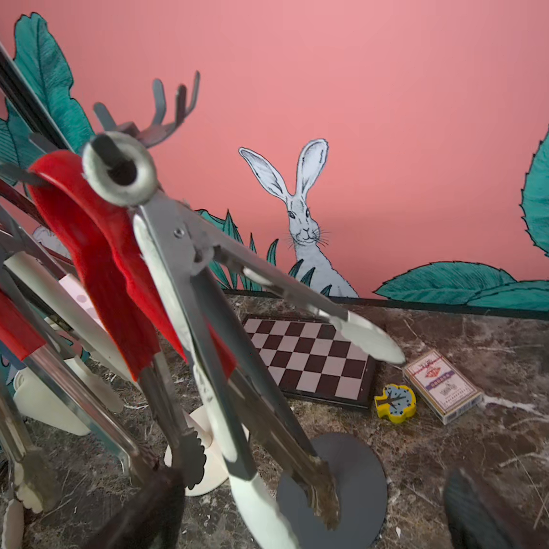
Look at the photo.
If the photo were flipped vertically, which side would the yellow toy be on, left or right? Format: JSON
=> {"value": "right"}
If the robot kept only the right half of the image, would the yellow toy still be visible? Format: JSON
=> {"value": "yes"}
